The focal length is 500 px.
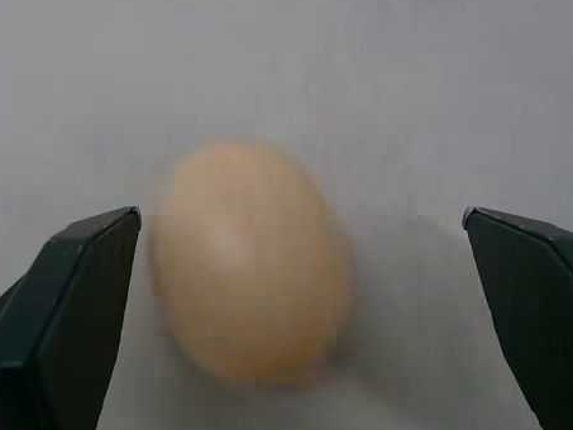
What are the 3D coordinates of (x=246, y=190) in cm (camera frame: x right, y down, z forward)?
(-0.8, -0.5, 9.6)

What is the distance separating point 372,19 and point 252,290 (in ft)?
0.345

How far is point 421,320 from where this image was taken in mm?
118

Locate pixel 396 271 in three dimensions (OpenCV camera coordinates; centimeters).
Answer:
(2.7, 1.4, 12.4)

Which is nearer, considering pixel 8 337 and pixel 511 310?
pixel 8 337

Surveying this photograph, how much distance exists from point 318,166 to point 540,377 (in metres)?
0.074

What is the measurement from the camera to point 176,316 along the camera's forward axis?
93mm

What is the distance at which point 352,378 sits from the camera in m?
0.111

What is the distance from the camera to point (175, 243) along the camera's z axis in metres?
0.094

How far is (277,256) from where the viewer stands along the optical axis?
9.1 cm

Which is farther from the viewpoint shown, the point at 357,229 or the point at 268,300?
the point at 357,229

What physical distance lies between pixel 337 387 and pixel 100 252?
0.200 ft

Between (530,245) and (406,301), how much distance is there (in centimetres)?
4.3

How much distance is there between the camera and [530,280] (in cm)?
8.2

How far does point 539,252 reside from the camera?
0.260 feet

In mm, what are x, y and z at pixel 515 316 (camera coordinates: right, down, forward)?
(38, 17, 86)

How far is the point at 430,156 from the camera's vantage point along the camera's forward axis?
0.457ft

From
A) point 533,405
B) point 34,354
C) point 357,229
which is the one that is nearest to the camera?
point 34,354

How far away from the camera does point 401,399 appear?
0.111 metres

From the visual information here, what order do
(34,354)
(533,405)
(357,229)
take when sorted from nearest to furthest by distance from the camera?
(34,354) → (533,405) → (357,229)

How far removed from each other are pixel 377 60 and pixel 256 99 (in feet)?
0.130

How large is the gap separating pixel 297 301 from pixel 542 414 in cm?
4.2
